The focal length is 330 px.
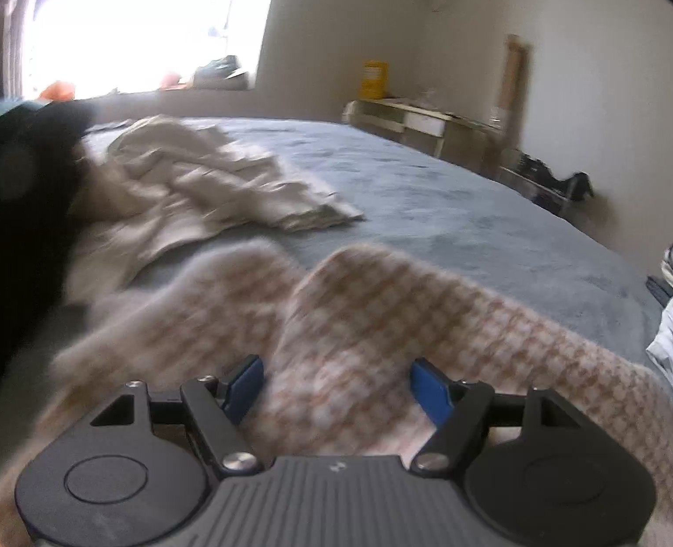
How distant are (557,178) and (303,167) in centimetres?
169.5

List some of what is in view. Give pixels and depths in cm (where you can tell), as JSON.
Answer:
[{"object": "cream garment", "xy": [194, 183], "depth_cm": 30.9}, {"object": "grey bedspread", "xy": [444, 196], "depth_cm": 51.8}, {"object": "pink-and-tan checked sweater", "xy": [378, 323]}]

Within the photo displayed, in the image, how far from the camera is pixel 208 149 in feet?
1.30

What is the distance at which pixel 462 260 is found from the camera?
0.31 metres

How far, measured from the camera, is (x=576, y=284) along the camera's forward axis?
327 mm

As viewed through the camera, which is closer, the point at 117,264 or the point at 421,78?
the point at 117,264

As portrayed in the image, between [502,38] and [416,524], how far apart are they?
2456mm

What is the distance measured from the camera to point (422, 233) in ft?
1.15

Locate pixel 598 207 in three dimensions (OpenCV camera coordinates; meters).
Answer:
(1.413, -0.385, 1.334)

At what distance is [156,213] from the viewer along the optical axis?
276mm

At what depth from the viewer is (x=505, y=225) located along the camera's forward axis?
0.46 m

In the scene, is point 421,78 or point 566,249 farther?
point 421,78

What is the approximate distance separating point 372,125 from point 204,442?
218.5cm

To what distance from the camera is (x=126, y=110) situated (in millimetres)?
1460

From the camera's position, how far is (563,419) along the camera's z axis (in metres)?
0.07

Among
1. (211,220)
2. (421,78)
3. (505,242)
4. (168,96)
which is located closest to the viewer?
(211,220)

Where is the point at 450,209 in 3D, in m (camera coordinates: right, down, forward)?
(0.167, -0.095, 0.459)

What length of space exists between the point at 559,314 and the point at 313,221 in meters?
0.26
